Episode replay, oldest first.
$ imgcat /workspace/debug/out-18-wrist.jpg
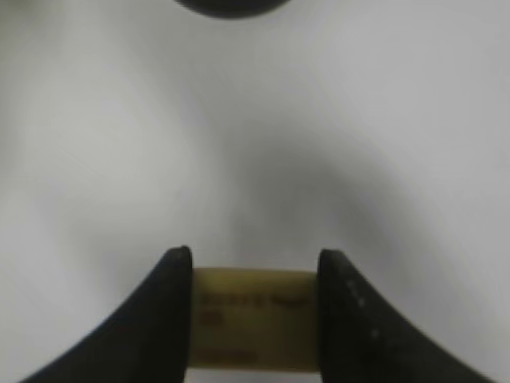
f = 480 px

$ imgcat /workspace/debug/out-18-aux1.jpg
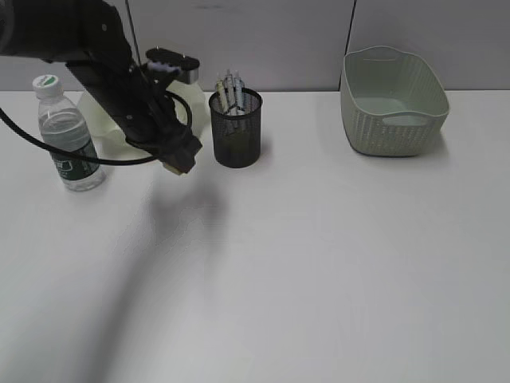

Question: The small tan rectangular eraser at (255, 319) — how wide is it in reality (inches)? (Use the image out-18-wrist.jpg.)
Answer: 1.1 inches

